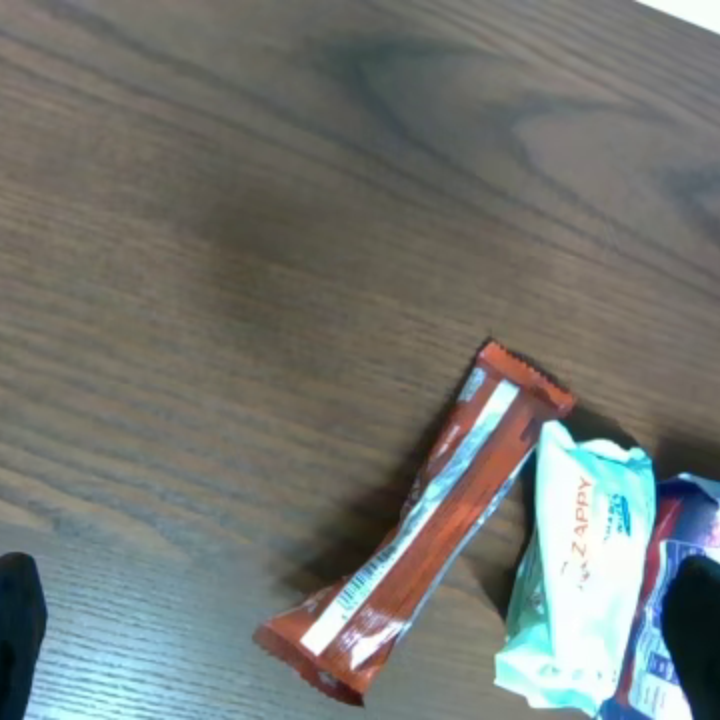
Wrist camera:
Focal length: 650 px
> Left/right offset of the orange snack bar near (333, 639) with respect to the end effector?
0.7 cm left.
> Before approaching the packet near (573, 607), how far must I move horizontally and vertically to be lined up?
9.0 cm right, then 13.3 cm down.
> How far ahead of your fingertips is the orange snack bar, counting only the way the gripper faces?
10.9 cm.
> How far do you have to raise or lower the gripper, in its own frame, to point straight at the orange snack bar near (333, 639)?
13.7 cm down.
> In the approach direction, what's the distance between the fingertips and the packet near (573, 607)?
12.2 cm.
